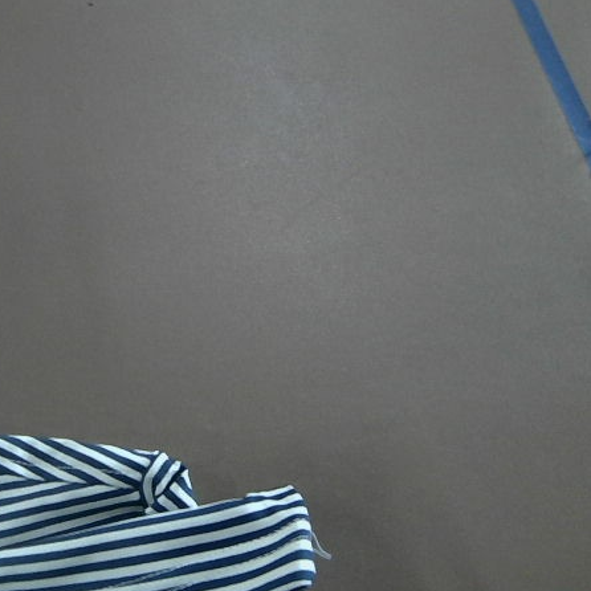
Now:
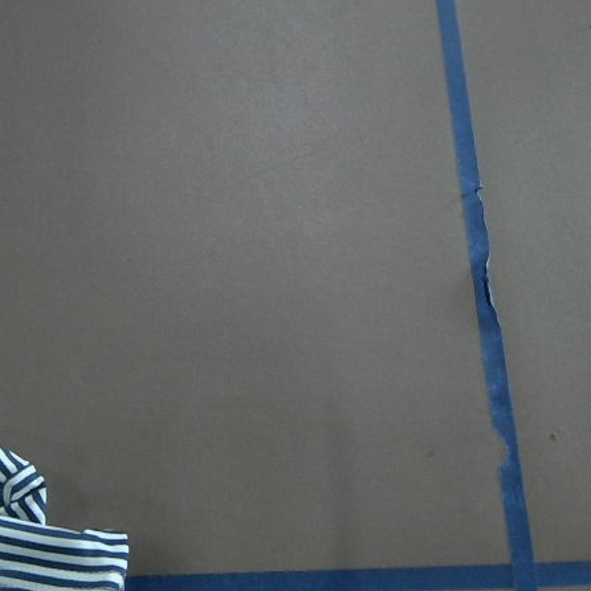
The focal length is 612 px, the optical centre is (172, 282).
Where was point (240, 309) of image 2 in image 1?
[364, 315]
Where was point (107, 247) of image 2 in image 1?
[204, 270]
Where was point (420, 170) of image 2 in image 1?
[530, 137]
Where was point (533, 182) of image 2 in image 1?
out of view
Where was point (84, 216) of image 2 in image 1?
[172, 242]
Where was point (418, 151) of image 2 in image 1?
[522, 119]
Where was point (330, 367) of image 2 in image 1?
[482, 364]
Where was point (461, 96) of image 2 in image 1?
[554, 56]
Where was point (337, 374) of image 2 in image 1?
[492, 371]
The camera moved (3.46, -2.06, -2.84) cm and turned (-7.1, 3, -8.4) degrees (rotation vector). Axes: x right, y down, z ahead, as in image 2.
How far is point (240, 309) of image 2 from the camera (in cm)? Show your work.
Match in image 1: (364, 315)
Lens distortion: small
With the camera's turn undone = (364, 315) rotated by (7.1, -3, 8.4) degrees = (328, 264)
Disparity in x = 328 − 240 = 88 px
Pixels from centre = 328 − 172 = 156 px
Depth = (focal length × move right − pixels from centre × move ahead) ÷ disparity = (612 × 3.46 − 156 × (-2.84)) ÷ 88 = (2117.52 − (-443.04)) ÷ 88 = 2560.56 ÷ 88 = 29.1 cm
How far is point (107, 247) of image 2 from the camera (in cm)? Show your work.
Match in image 1: (204, 270)
Lens distortion: small
With the camera's turn undone = (204, 270) rotated by (7.1, -3, 8.4) degrees = (179, 196)
Disparity in x = 179 − 107 = 72 px
Pixels from centre = 179 − 172 = 7 px
Depth = (focal length × move right − pixels from centre × move ahead) ÷ disparity = (612 × 3.46 − 7 × (-2.84)) ÷ 72 = (2117.52 − (-19.88)) ÷ 72 = 2137.4 ÷ 72 = 29.7 cm
